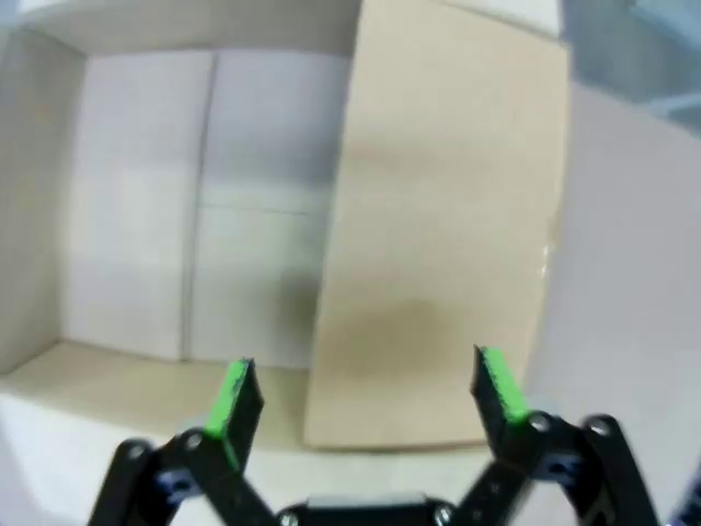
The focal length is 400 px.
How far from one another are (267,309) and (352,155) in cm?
15.7

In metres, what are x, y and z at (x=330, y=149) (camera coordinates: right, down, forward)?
(-0.014, -0.086, 0.274)

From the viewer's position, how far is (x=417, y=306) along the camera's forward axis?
18.7 centimetres

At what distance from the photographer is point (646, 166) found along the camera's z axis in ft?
0.956

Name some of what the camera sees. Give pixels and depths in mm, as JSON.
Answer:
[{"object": "bare cardboard floor", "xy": [262, 231], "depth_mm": 281}]

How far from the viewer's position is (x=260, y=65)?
26.1cm

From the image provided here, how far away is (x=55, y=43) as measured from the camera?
0.662 feet

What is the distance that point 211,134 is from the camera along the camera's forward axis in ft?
0.878

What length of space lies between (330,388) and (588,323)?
0.258m

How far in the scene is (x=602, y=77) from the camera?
0.288 metres

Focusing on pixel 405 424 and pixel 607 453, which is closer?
pixel 607 453

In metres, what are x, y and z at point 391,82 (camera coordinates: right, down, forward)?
(0.018, -0.084, 0.165)

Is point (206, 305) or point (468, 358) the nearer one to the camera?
point (468, 358)

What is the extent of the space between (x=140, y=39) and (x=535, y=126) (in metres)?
0.267

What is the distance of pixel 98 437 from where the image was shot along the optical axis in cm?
19.2

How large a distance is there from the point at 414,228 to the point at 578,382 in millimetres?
268

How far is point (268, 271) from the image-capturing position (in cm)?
28.6

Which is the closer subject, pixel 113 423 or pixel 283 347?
pixel 113 423
